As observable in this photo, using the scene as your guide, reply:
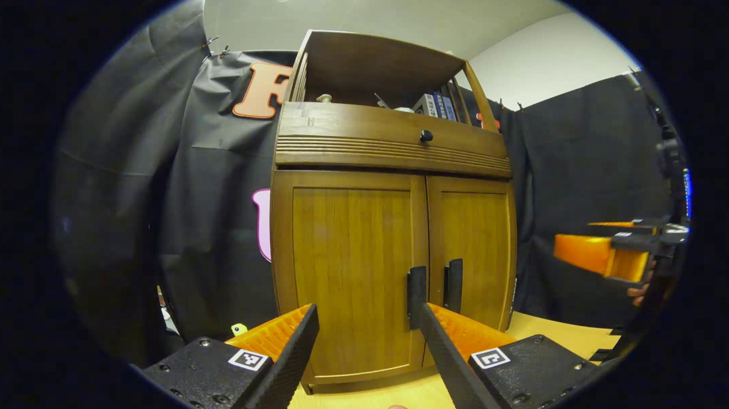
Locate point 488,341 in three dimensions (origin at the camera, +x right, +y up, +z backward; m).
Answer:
(0.067, -0.084, -0.080)

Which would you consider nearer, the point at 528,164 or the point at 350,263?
the point at 350,263

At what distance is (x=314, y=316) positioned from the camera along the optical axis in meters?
0.140

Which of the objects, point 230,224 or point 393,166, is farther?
point 230,224

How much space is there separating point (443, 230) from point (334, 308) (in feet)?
0.837

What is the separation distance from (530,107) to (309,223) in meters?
1.476

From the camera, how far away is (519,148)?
36.06 inches

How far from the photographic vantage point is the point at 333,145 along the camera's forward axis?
0.349m

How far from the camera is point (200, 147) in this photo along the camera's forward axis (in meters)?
0.523

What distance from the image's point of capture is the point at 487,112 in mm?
502

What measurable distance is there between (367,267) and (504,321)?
0.439 meters

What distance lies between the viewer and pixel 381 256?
0.353m

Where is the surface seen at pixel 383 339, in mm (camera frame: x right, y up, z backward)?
(34, -289, -333)

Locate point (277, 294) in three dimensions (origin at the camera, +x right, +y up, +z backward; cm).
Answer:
(-14.0, -16.4, -29.8)

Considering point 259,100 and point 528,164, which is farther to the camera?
point 528,164

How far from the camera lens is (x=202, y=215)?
1.690 ft

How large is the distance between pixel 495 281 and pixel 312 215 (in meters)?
0.437

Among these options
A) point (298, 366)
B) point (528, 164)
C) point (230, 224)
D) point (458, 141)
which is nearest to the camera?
point (298, 366)

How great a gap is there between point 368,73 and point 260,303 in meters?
0.959

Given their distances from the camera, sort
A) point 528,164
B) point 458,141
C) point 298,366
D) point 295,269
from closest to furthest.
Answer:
point 298,366
point 295,269
point 458,141
point 528,164

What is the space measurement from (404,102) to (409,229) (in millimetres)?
645

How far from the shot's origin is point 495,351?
6.3 centimetres

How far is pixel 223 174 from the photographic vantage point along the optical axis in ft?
1.862
